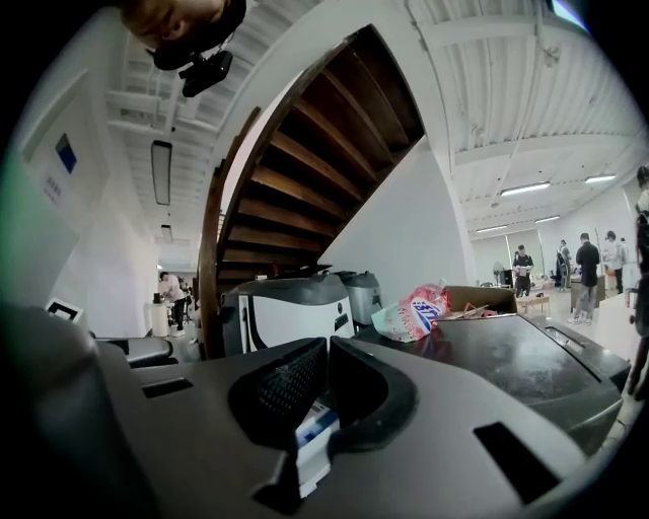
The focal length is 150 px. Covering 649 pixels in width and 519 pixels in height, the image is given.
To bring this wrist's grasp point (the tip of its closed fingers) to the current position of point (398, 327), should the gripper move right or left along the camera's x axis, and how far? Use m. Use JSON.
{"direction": "right", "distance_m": 0.217}

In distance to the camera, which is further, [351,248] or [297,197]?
[351,248]

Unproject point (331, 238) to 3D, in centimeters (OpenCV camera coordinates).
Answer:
(1.9, -26.1, 210.3)

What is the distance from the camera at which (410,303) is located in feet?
1.46

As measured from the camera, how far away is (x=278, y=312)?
57.0 cm

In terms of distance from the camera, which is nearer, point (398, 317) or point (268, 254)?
point (398, 317)

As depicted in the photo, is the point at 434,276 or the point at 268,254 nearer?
the point at 434,276

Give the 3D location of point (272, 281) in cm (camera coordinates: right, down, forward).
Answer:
(-27.2, 11.3, 69.7)

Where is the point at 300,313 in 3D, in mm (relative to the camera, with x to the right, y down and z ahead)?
(-112, 217, 566)

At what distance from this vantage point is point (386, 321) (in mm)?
449

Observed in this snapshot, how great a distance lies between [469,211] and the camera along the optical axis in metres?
3.42

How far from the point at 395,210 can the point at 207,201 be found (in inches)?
84.62

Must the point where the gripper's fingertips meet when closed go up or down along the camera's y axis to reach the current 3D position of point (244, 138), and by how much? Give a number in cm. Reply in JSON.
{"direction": "up", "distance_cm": 112.2}

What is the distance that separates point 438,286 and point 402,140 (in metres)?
1.77

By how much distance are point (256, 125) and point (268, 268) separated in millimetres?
1672

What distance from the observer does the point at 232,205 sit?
1.10 m

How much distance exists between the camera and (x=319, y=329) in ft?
1.93

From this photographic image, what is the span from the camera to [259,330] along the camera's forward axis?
58.9 cm

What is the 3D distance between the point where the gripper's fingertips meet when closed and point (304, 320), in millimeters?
506

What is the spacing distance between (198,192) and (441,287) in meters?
3.34

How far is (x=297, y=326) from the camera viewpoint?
0.56m

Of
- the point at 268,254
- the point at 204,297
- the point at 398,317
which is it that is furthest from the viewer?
the point at 268,254

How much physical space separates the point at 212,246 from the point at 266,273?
800mm

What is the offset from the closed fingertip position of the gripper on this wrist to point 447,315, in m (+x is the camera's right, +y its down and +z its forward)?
(0.432, 0.157, 0.347)

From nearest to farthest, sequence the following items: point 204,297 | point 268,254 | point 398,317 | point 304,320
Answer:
point 398,317 → point 304,320 → point 204,297 → point 268,254

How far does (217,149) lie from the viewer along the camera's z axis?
1300 mm

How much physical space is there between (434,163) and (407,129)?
0.52 m
